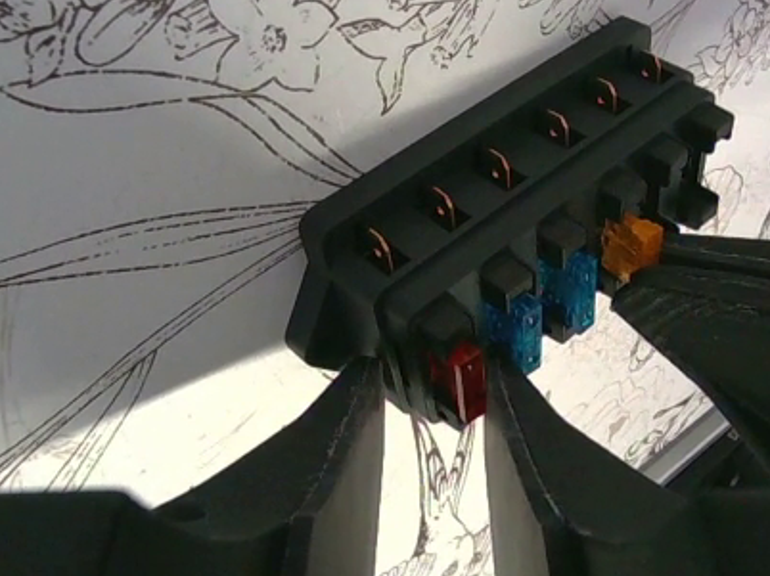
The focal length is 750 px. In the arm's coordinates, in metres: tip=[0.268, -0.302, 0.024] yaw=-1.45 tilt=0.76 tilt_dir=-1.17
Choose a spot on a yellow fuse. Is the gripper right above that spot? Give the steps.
Yellow fuse: pixel (629, 240)
Spot straight below the gripper: (410, 372)
Offset right in the picture ~ 0.044 m
Offset up in the picture ~ 0.019 m
Picture right, in the arm's axes = (cos(yaw), sin(yaw)) = (cos(-1.45), sin(-1.45)) = (0.121, -0.993)
Picture up, in the arm's axes = (-sin(yaw), cos(yaw)) = (0.993, 0.121)
Move = offset right * picture right + offset up * picture up = 0.044 * (0.121, -0.993) + 0.019 * (0.993, 0.121) = (0.024, -0.041) m
New position = tip + move = (0.268, -0.302) + (0.024, -0.041) = (0.292, -0.343) m
Length of the move = sqrt(0.024**2 + (-0.041)**2) = 0.048 m
Lined up (within 0.02 m)? 0.048 >= 0.02, so no
